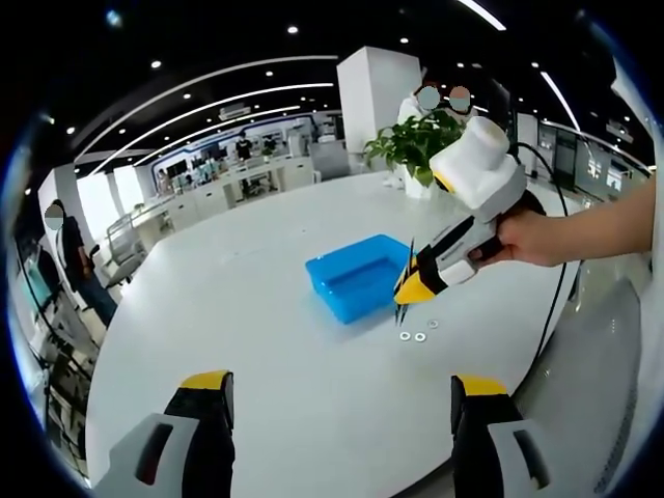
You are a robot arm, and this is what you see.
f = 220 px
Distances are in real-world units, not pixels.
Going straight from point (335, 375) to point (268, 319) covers 15.6 cm.
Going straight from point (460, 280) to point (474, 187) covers 8.4 cm.
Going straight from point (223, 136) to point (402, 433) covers 587.1 cm.
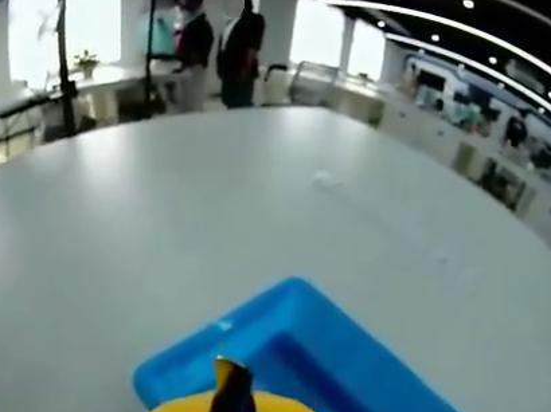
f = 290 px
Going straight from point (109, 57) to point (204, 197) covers 356.4 cm.
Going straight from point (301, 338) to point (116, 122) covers 247.4 cm.
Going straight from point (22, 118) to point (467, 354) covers 384.9 cm.
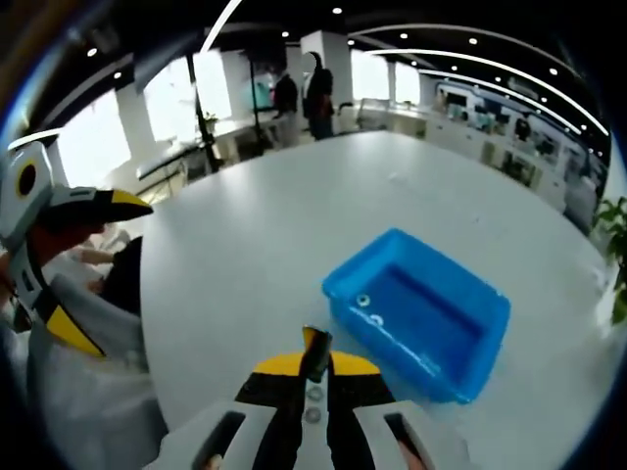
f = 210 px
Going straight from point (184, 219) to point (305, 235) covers 30.6 cm.
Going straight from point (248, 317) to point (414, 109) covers 495.1 cm.
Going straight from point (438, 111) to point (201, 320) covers 551.8 cm.
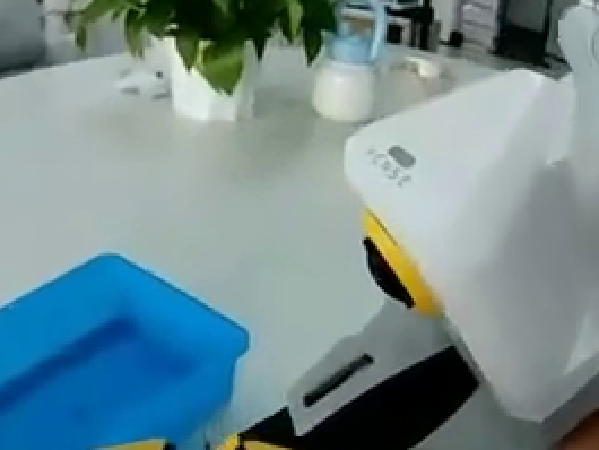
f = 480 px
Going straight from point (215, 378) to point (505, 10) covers 634.7 cm.
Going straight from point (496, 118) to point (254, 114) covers 69.0 cm.
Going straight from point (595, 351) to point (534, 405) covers 1.5 cm.
